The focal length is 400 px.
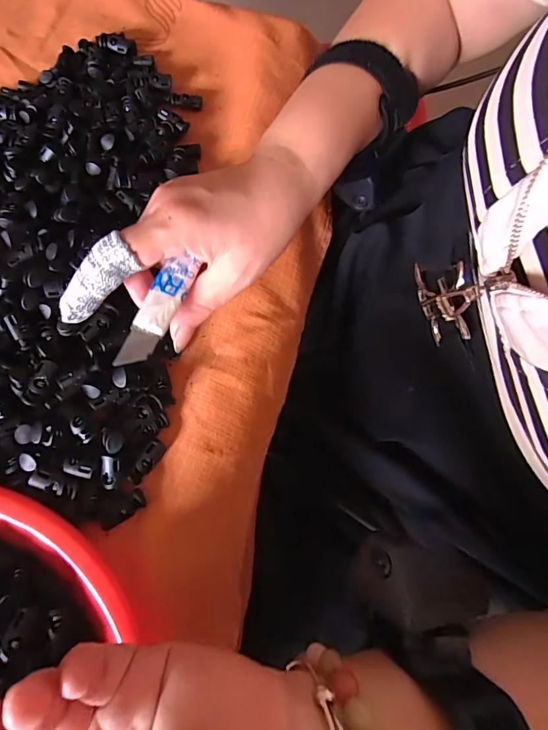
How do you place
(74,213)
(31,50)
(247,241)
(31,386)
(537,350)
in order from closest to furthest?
(537,350) → (247,241) → (31,386) → (74,213) → (31,50)

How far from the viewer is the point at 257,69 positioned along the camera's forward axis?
31.7 centimetres

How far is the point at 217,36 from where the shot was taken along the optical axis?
0.319m

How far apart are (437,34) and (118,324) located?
0.885 ft

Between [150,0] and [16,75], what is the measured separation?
0.155 m

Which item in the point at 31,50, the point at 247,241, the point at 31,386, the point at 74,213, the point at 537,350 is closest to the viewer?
the point at 537,350

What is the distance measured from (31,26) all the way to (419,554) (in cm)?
49.5

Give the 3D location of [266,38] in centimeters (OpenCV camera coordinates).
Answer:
(-0.7, -30.9, 32.6)

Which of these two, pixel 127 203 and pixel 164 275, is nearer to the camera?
pixel 164 275

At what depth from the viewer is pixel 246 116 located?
30.5 centimetres

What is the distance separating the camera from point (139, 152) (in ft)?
0.862

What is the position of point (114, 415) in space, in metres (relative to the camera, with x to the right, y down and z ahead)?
(-0.101, 0.027, 0.243)

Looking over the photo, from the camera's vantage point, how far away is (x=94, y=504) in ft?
0.785

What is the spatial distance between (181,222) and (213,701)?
19.4cm

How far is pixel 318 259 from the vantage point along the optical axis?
32.7 cm

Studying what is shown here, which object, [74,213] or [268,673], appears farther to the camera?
[74,213]

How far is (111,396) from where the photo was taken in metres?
0.242

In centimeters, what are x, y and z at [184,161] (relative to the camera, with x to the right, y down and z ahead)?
(-7.1, -16.0, 27.7)

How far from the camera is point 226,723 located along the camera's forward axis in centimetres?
17.2

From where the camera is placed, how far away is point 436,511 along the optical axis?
31.3 centimetres

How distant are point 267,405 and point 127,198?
179 millimetres

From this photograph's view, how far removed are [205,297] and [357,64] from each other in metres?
0.171

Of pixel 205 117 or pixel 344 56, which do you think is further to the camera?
pixel 205 117
